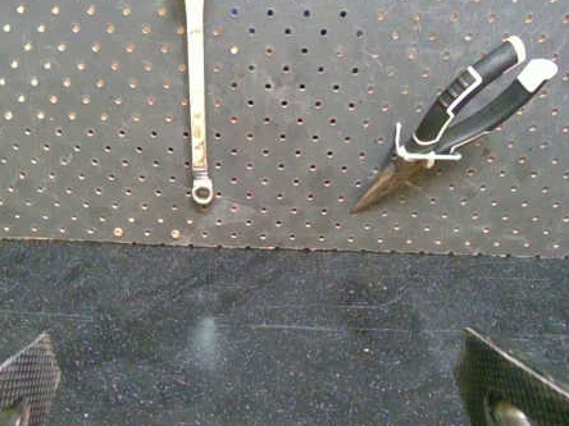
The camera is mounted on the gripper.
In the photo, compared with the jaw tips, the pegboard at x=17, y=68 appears higher.
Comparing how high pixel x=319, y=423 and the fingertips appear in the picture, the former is lower.
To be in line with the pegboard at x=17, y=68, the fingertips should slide 0.195 m to the left.
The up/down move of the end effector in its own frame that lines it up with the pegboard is 0.025 m up.
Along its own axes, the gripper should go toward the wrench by 0.051 m to the left and 0.061 m up.
